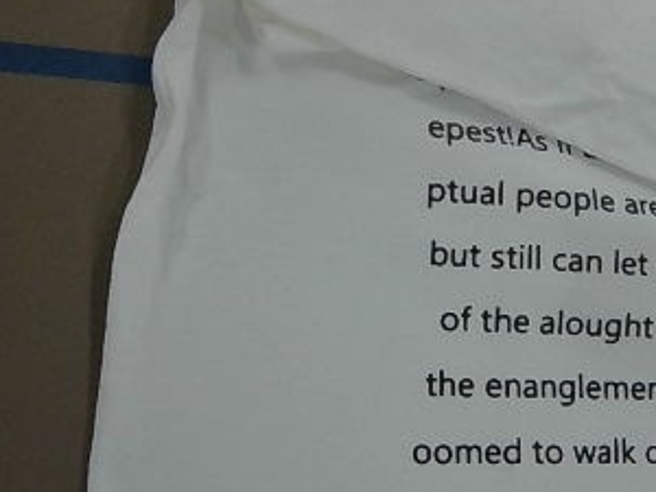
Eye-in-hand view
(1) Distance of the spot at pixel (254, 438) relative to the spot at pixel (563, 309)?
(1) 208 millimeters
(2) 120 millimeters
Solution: 2
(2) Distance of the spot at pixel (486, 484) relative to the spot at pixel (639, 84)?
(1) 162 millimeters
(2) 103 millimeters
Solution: 1
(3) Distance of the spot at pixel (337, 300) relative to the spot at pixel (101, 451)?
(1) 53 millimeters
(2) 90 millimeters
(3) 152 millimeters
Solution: 2
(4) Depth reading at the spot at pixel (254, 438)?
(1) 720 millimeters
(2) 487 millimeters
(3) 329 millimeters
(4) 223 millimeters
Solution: 3
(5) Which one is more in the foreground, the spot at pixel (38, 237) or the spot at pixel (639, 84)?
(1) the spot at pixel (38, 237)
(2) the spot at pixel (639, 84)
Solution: 1
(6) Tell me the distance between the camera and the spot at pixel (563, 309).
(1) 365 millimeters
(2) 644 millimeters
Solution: 1
